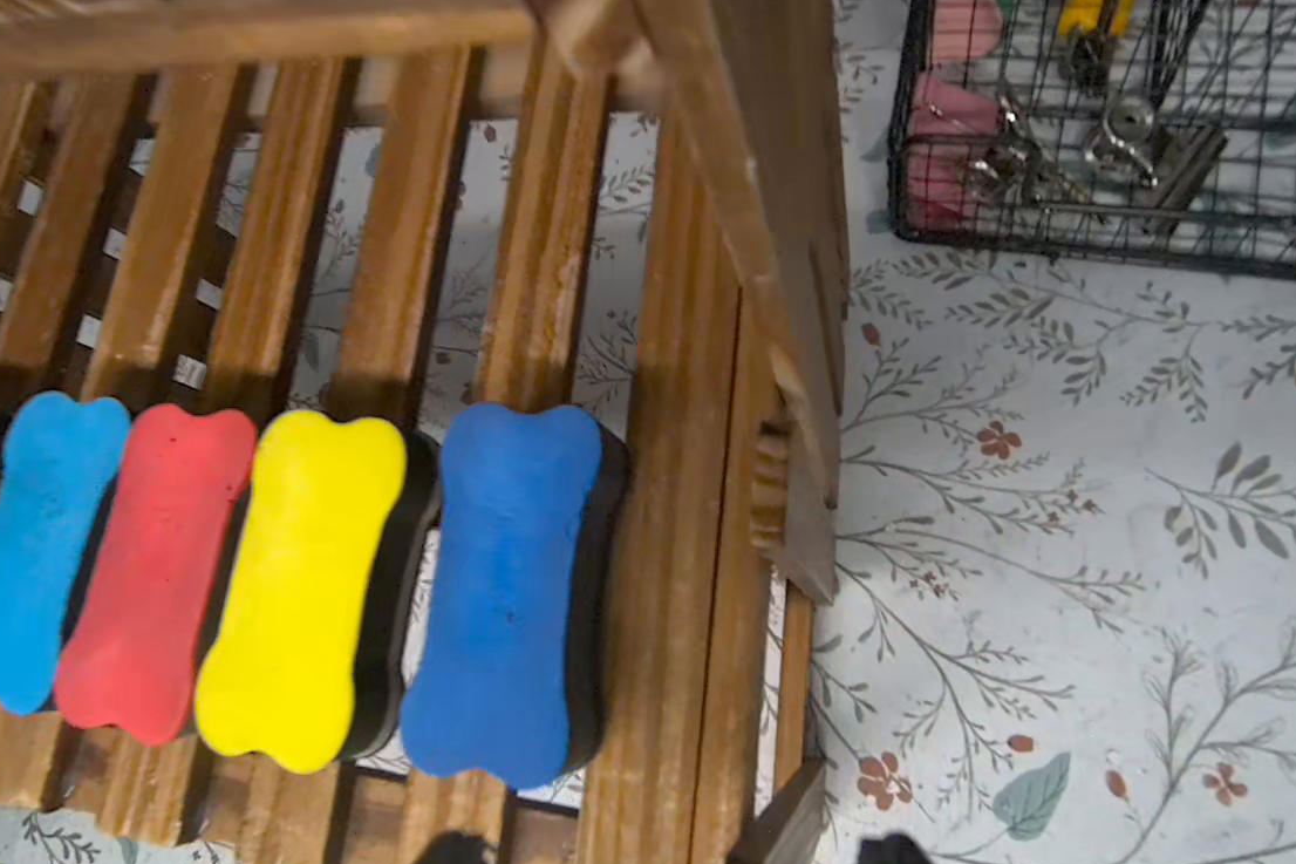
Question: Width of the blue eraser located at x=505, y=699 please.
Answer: ~0.036 metres

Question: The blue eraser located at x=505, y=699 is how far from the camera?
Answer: ~0.159 metres

